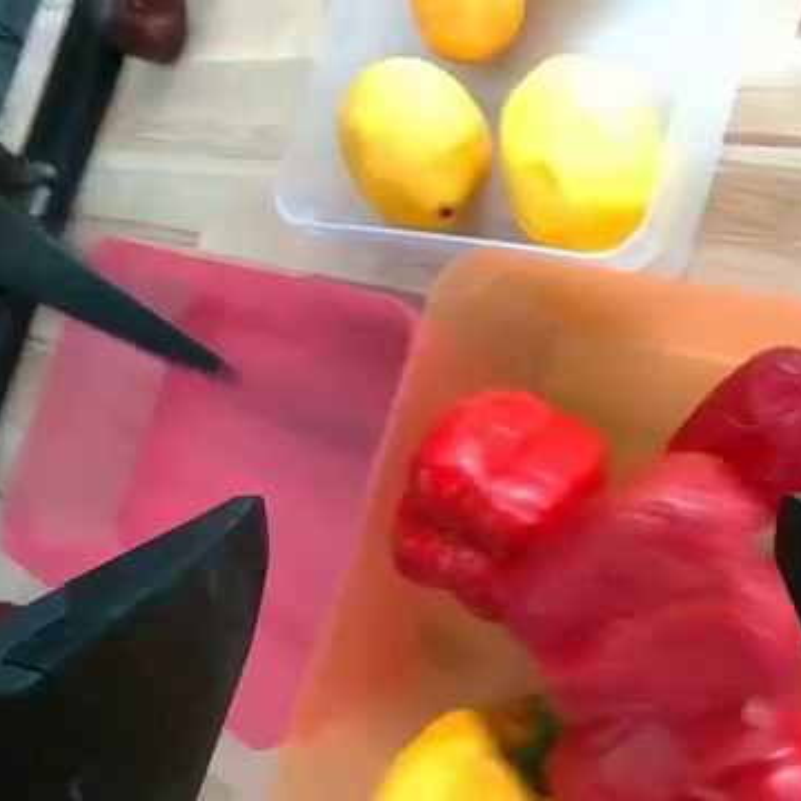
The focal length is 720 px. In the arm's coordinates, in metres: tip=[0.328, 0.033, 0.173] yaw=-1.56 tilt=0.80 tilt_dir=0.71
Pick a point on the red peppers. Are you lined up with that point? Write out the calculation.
Red peppers: pixel (668, 588)
Spot straight below the gripper: (710, 546)
Gap right in the picture: about -0.012 m
Gap up in the picture: about -0.011 m
Picture right, in the arm's axes = (cos(yaw), sin(yaw)) = (cos(-1.56), sin(-1.56)) = (0.011, -1.000)
Picture up, in the arm's axes = (-sin(yaw), cos(yaw)) = (1.000, 0.011)
Move = gap right * picture right + gap up * picture up = -0.012 * (0.011, -1.000) + (-0.011) * (1.000, 0.011) = (-0.011, 0.012) m
Target = tip + move = (0.328, 0.033) + (-0.011, 0.012) = (0.317, 0.045) m
Length of the move = sqrt((-0.011)^2 + 0.012^2) = 0.016 m
Lined up (within 0.02 m)? 0.016 < 0.02, so yes
